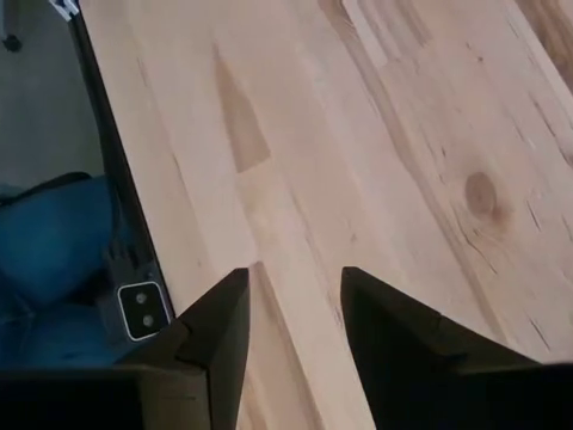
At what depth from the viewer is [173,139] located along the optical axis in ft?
1.105

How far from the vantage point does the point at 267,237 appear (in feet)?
0.979

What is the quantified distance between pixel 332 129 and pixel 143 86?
0.189 meters

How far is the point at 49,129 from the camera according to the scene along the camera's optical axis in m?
1.665

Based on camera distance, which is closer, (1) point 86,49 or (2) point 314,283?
(2) point 314,283

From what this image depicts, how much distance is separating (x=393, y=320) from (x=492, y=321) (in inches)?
7.93

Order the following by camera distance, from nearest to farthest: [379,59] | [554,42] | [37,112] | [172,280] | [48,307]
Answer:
[554,42]
[379,59]
[172,280]
[48,307]
[37,112]

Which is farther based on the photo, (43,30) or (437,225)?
(43,30)

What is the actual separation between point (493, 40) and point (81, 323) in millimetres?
694

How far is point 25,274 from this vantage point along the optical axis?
651 millimetres

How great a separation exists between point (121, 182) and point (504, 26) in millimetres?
323

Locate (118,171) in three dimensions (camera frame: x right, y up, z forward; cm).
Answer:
(-16.0, 4.1, 35.9)

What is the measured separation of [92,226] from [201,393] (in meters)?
0.656

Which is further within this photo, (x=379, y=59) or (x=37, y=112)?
(x=37, y=112)

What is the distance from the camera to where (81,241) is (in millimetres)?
634

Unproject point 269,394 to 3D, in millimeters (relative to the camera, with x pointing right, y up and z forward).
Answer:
(-14, -138, 293)

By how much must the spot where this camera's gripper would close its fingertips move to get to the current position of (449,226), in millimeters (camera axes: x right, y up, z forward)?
(99, 12, 141)

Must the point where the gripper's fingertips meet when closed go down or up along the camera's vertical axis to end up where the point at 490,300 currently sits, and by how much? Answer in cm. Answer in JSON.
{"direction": "down", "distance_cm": 3.3}

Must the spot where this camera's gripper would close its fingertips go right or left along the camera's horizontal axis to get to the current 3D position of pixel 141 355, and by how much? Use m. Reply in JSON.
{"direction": "left", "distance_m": 0.027}

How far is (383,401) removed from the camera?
79 millimetres

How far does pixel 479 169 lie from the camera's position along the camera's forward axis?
24.6cm

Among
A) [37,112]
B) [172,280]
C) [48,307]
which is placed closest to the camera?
[172,280]

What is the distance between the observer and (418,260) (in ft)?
0.843

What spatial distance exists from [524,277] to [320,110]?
0.171 meters

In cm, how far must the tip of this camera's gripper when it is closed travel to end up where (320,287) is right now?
17.6

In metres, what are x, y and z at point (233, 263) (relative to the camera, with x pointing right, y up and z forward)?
(-0.043, -0.039, 0.309)

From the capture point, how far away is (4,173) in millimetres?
1782
